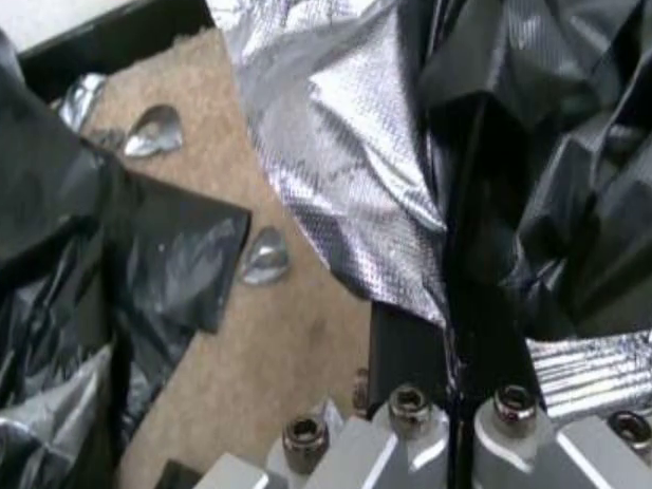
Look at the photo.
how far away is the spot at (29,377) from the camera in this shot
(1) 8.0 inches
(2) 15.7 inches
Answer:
(2)
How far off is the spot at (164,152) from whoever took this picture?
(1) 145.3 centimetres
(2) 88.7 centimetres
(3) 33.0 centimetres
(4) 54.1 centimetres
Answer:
(4)
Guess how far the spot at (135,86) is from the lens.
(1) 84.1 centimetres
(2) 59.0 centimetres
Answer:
(2)
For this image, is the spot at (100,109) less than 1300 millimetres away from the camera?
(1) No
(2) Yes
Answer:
(2)
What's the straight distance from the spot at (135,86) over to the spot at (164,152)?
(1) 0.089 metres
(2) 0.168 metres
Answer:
(1)
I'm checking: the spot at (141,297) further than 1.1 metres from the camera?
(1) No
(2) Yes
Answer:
(1)
